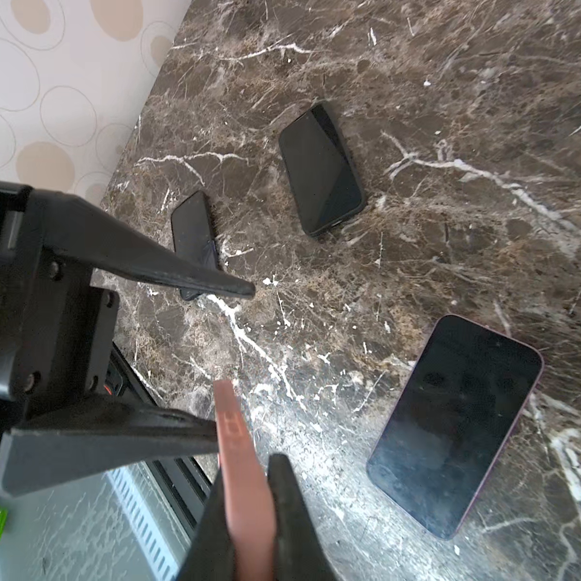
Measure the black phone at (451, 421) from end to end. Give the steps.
Actual size ≈ 14.6 cm
Endpoints: (406, 511), (496, 332)
Size in the image = sqrt((496 - 406)^2 + (511 - 332)^2) = 200 px
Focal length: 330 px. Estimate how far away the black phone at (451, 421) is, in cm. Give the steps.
Depth = focal length * actual size / size in the image = 330 * 14.6 / 200 = 24.1 cm
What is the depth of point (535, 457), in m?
0.222
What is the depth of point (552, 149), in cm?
25.5
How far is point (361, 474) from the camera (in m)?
0.283
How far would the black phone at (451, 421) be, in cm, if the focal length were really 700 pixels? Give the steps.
Depth = focal length * actual size / size in the image = 700 * 14.6 / 200 = 51.1 cm
